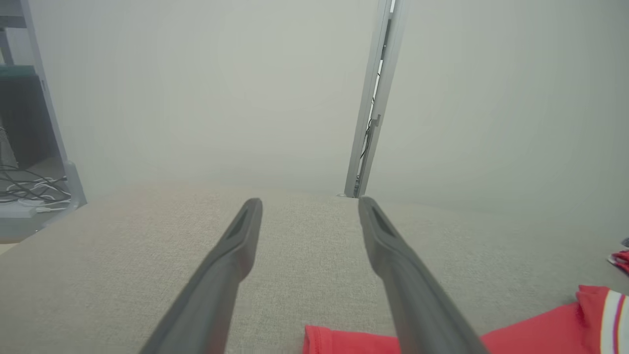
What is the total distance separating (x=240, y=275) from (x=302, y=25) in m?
0.655

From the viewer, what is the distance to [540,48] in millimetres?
582

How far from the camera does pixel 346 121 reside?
691 millimetres

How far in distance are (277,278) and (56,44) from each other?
90.6cm

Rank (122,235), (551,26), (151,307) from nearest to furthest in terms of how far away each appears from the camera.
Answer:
(151,307) → (122,235) → (551,26)

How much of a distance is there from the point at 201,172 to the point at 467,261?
0.738 meters

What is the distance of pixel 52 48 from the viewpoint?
640mm

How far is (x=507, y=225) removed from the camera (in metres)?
0.450

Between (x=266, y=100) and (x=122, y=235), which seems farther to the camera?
(x=266, y=100)

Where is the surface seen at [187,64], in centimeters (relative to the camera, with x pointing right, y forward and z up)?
(-33.6, 64.9, 29.0)

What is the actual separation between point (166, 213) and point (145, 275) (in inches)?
5.28

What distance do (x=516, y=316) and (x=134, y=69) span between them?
0.936m

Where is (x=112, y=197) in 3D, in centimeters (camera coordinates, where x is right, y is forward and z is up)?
(-34.5, 41.1, -4.7)

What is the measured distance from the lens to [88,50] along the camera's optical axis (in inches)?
25.24

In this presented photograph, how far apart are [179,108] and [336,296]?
0.685 metres

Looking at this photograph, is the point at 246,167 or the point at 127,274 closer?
the point at 127,274

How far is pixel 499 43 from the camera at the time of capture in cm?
58.8

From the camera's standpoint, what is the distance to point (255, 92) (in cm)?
67.0

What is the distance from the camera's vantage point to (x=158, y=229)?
0.334m

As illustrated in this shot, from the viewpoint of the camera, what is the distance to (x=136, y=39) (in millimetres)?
626

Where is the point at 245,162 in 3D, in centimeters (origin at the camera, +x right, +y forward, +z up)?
(-20.5, 75.4, 2.6)

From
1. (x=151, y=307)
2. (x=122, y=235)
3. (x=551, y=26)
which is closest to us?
(x=151, y=307)

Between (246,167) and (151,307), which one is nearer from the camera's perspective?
(151,307)
